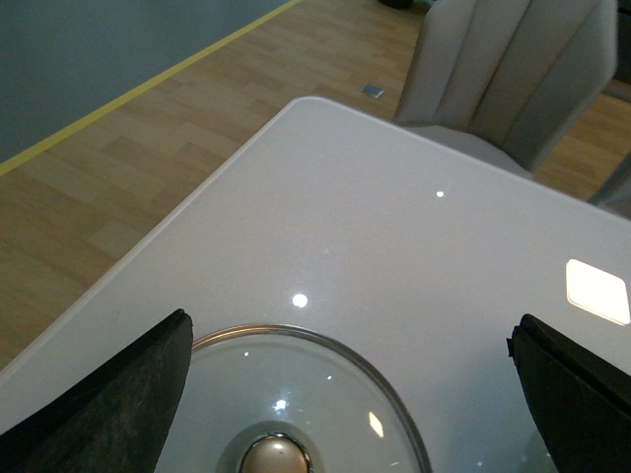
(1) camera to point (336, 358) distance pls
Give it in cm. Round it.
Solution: 35 centimeters
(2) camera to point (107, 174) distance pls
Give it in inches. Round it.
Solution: 60 inches
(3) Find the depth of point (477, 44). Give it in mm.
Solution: 1091 millimeters
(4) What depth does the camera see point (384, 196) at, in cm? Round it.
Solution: 52 centimeters
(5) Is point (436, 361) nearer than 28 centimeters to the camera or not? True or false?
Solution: false
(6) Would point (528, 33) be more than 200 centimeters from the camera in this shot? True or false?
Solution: false
